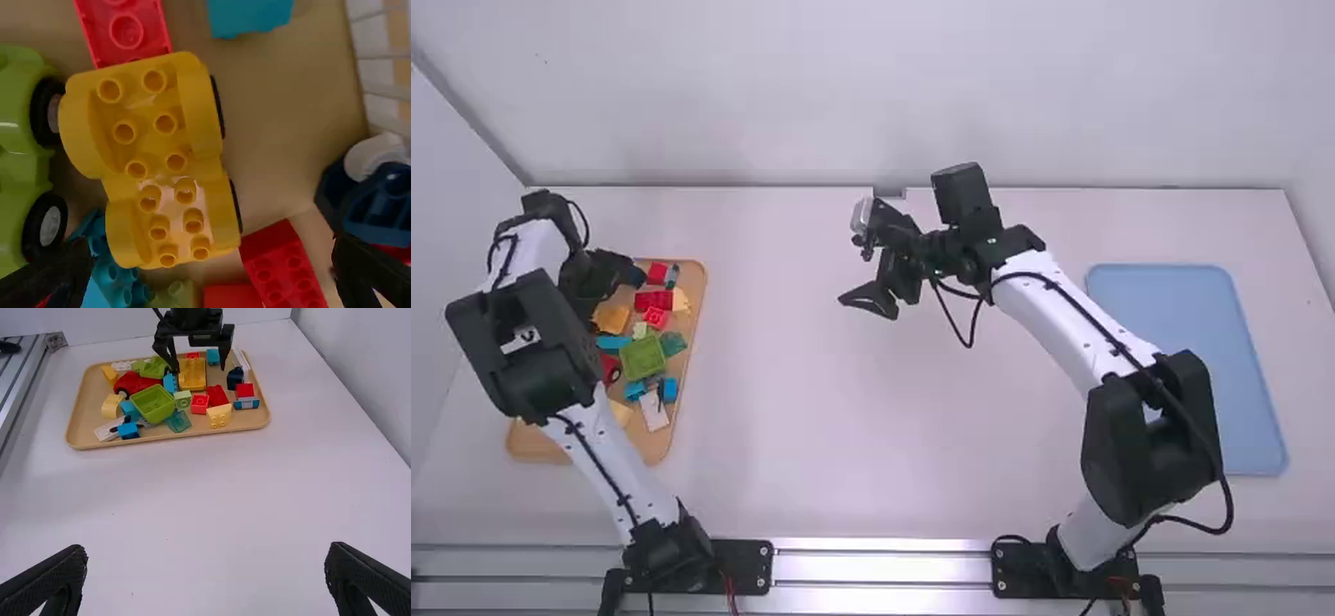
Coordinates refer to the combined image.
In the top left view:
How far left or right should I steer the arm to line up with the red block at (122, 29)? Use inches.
About 1.4 inches to the left.

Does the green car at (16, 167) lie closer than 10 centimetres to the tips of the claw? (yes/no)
Yes.

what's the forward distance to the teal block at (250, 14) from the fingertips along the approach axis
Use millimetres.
The teal block at (250, 14) is 41 millimetres ahead.

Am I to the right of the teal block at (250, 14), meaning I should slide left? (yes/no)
No.

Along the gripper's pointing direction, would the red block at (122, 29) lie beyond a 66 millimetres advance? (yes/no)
No.

